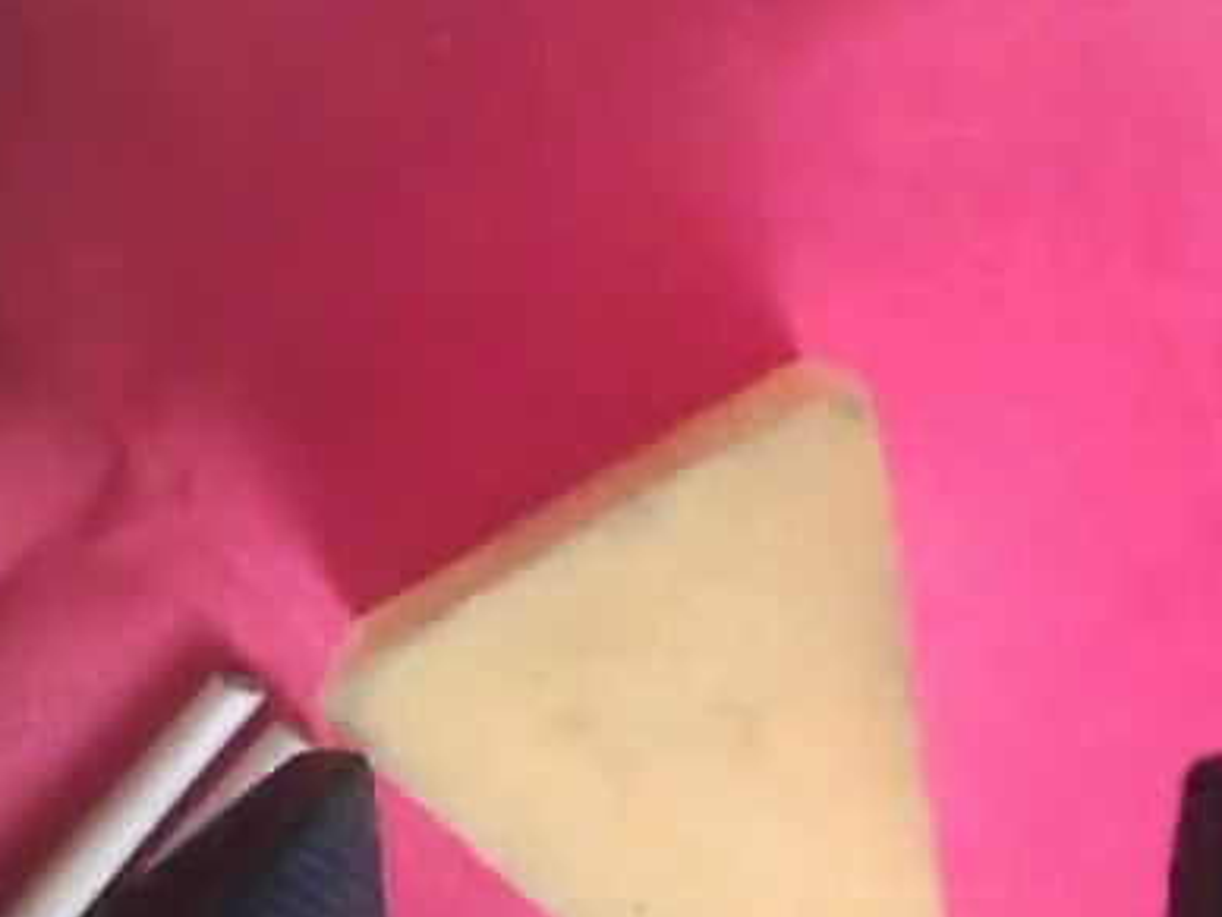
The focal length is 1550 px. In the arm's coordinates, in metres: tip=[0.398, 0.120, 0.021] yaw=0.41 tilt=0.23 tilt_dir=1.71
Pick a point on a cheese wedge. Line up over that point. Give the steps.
Cheese wedge: at (719, 814)
Where the gripper would land: (786, 843)
Offset right in the image: about -0.006 m
Offset up in the image: about 0.002 m
Image right, in the arm's axes = (cos(yaw), sin(yaw)) = (cos(0.41), sin(0.41)) = (0.917, 0.399)
Image up, in the arm's axes = (-sin(yaw), cos(yaw)) = (-0.399, 0.917)
Move = offset right * image right + offset up * image up = -0.006 * (0.917, 0.399) + 0.002 * (-0.399, 0.917) = (-0.006, -0.001) m
Goal = tip + move = (0.398, 0.120) + (-0.006, -0.001) = (0.392, 0.119) m
Distance to move = sqrt((-0.006)^2 + (-0.001)^2) = 0.006 m
Lined up before moving (within 0.02 m)? 0.006 < 0.02, so yes
